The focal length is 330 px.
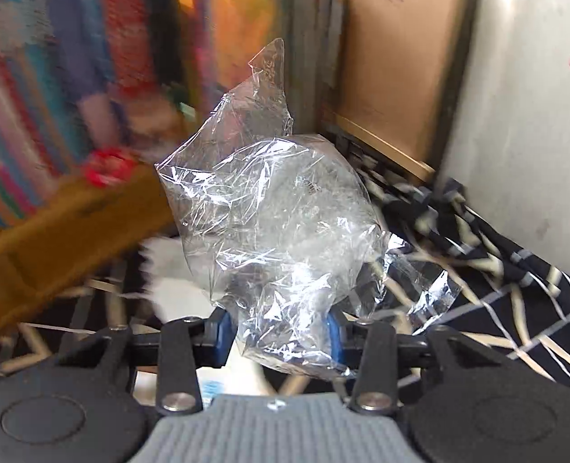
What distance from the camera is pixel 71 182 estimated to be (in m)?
0.30

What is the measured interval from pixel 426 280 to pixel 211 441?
0.31 metres

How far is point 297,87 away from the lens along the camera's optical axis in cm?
38.6

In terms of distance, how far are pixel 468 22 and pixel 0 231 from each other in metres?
0.52

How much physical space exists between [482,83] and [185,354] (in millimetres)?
364

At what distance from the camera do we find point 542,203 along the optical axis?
0.929 feet

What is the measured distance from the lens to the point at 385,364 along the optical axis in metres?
0.07

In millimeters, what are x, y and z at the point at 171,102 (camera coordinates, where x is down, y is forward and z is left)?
(-130, 310, 115)

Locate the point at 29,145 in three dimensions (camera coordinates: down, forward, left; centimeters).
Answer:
(-8.2, 24.7, 24.5)

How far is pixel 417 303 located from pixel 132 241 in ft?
1.00

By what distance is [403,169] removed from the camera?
40.0 centimetres

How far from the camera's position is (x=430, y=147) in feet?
1.20

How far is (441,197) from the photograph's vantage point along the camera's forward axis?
348 mm

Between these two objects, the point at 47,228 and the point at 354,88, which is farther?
the point at 354,88

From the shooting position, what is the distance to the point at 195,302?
0.29 metres

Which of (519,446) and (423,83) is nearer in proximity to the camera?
(519,446)
